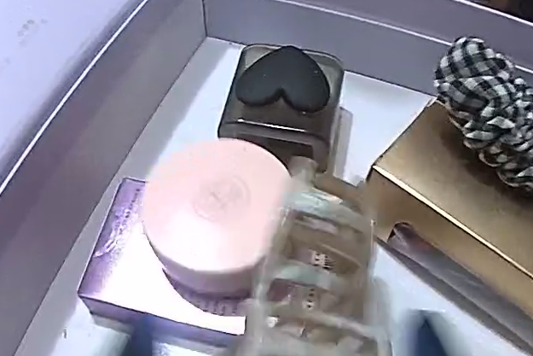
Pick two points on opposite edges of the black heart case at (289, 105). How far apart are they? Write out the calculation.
Actual span: about 4.1 cm
Opposite edges: (229, 93), (338, 115)
Span in the image = sqrt((338 - 229)^2 + (115 - 93)^2) = 111 px
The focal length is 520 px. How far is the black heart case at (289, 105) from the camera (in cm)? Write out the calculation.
Distance from the camera = focal length * actual span / span in the image = 520 * 4.1 / 111 = 19.2 cm
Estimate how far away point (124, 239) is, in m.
0.174
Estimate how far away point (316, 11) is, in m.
0.220
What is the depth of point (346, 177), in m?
0.211
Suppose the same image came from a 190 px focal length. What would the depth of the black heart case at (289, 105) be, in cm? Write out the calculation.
Distance from the camera = focal length * actual span / span in the image = 190 * 4.1 / 111 = 7.0 cm
